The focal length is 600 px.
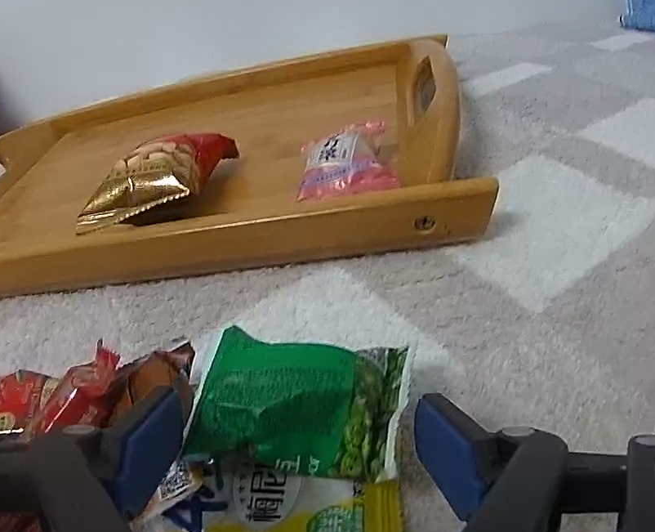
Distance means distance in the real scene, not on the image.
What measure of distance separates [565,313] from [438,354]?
0.162 feet

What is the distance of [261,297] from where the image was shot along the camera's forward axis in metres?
0.252

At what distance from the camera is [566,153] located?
30.0cm

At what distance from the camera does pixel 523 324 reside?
8.23 inches

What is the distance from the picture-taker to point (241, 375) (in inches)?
6.45

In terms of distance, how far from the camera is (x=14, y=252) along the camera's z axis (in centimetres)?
27.8

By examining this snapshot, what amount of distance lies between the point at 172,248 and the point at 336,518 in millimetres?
151

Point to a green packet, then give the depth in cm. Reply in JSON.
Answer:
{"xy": [298, 411], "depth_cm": 15.7}

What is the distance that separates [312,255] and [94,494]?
0.191 meters

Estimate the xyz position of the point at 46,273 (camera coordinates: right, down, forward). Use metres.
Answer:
(-0.139, 0.004, 0.280)

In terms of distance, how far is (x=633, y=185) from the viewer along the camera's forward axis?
0.263 meters

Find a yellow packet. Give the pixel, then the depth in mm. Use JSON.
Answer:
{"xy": [306, 525], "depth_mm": 150}

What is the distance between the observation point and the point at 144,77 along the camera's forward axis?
69.5 centimetres

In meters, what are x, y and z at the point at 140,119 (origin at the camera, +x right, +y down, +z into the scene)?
(-0.154, -0.121, 0.476)

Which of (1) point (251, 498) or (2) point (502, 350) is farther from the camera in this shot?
(2) point (502, 350)

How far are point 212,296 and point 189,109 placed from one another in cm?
25.1

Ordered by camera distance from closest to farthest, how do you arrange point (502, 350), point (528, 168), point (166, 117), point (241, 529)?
point (241, 529) → point (502, 350) → point (528, 168) → point (166, 117)

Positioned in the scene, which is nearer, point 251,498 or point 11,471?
point 11,471

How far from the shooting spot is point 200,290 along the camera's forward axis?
0.266 meters
